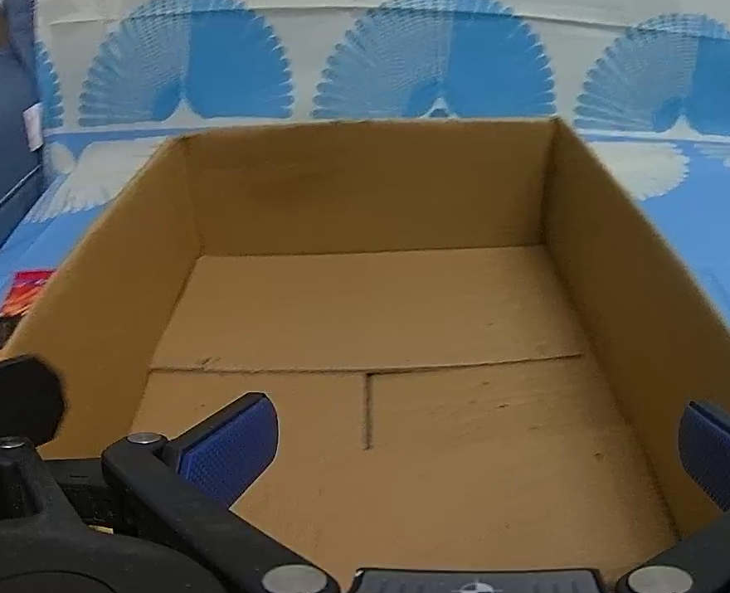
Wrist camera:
I wonder if the spot at pixel (569, 3) is further away from the camera than the spot at pixel (562, 501).
Yes.
does the spot at pixel (240, 4) exceed 18 inches in distance from the camera
Yes.
Does the spot at pixel (101, 127) sit beyond the 10 inches mark from the camera?
Yes.
